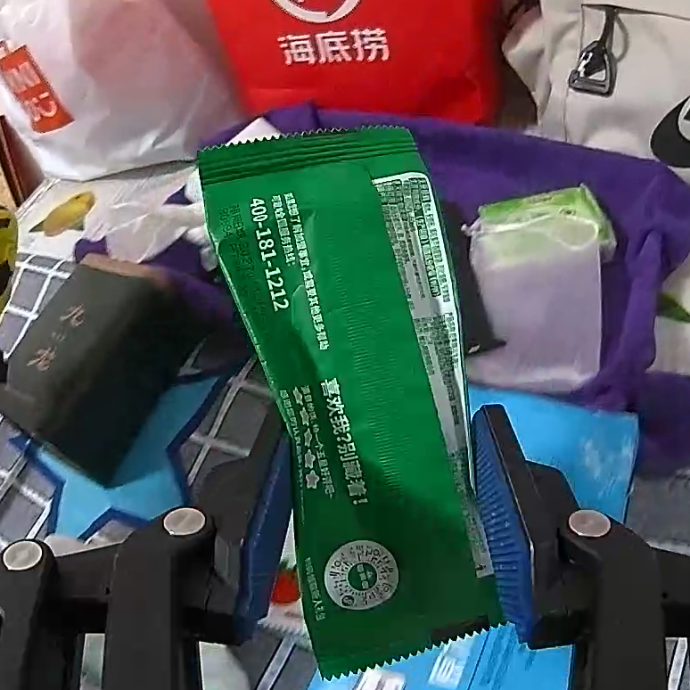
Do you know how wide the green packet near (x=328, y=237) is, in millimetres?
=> 40 mm
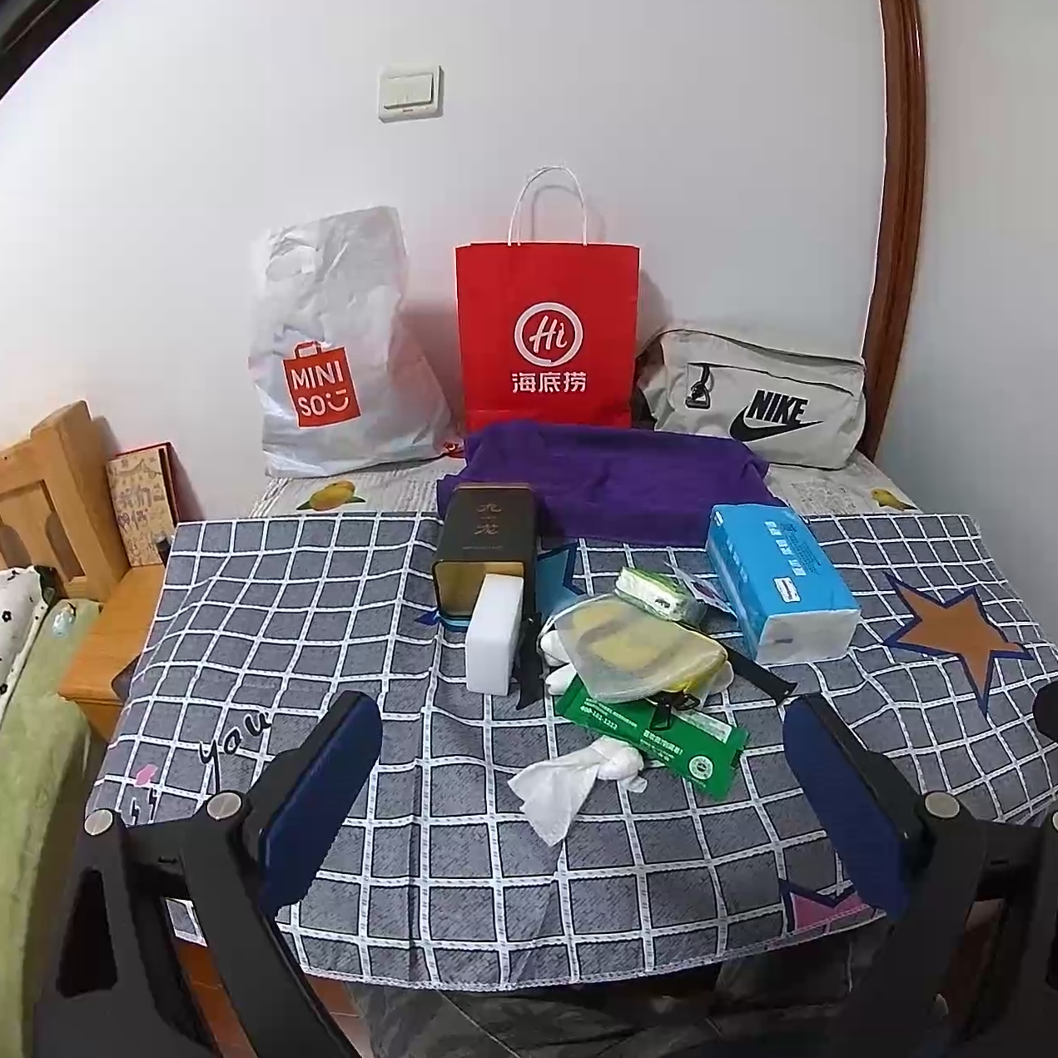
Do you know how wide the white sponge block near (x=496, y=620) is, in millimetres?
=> 34 mm
